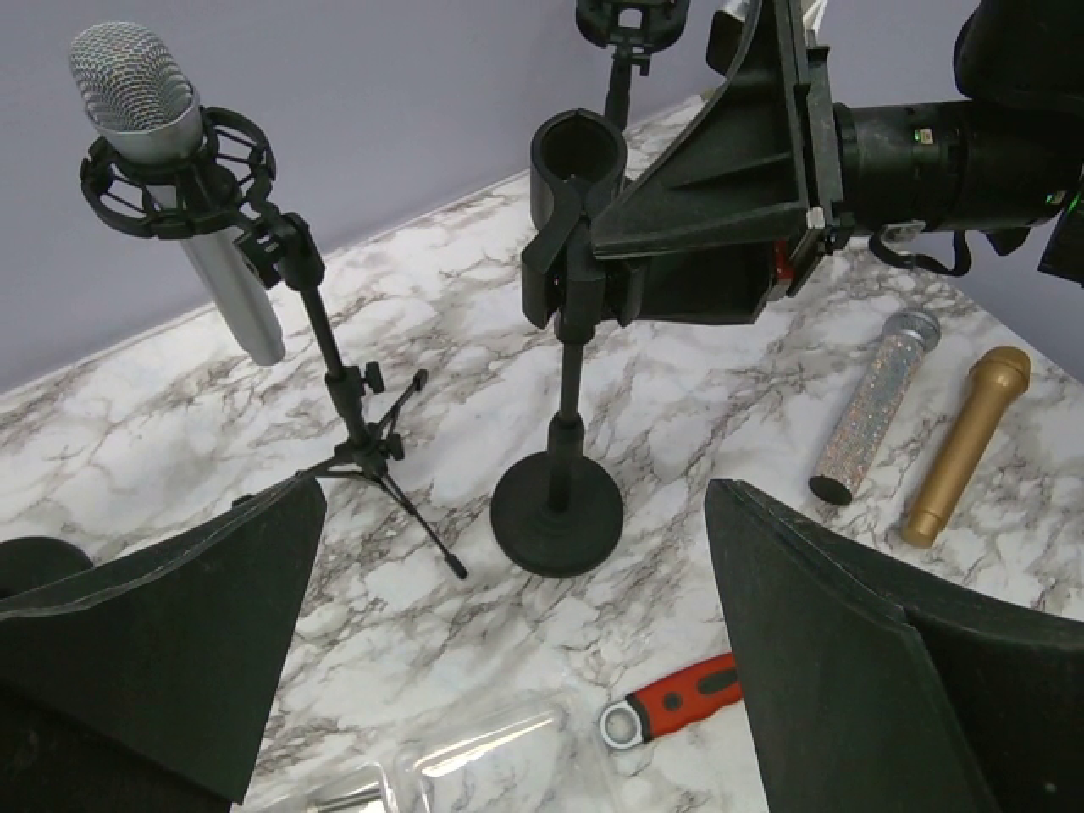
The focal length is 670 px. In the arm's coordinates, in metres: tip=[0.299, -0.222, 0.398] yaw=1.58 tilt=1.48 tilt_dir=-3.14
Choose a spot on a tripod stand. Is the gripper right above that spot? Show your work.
Tripod stand: at (348, 424)
Where the gripper would land: (509, 748)
Offset right in the picture: about -0.119 m
Offset up in the picture: about 0.191 m
Picture right, in the arm's axes = (cos(yaw), sin(yaw)) = (cos(1.58), sin(1.58)) = (-0.009, 1.000)
Picture up, in the arm's axes = (-sin(yaw), cos(yaw)) = (-1.000, -0.009)
Move = offset right * picture right + offset up * picture up = -0.119 * (-0.009, 1.000) + 0.191 * (-1.000, -0.009) = (-0.190, -0.121) m
Target = tip + move = (0.299, -0.222) + (-0.190, -0.121) = (0.109, -0.343) m
Distance to move = sqrt((-0.190)^2 + (-0.121)^2) = 0.225 m
Lined up (within 0.02 m)? 0.225 >= 0.02, so no
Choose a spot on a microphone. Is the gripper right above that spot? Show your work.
Microphone: at (156, 105)
Where the gripper would land: (509, 748)
Offset right in the picture: about -0.169 m
Offset up in the picture: about 0.219 m
Picture right, in the arm's axes = (cos(yaw), sin(yaw)) = (cos(1.58), sin(1.58)) = (-0.009, 1.000)
Picture up, in the arm's axes = (-sin(yaw), cos(yaw)) = (-1.000, -0.009)
Move = offset right * picture right + offset up * picture up = -0.169 * (-0.009, 1.000) + 0.219 * (-1.000, -0.009) = (-0.217, -0.171) m
Target = tip + move = (0.299, -0.222) + (-0.217, -0.171) = (0.082, -0.393) m
Distance to move = sqrt((-0.217)^2 + (-0.171)^2) = 0.276 m
Lined up (within 0.02 m)? 0.276 >= 0.02, so no
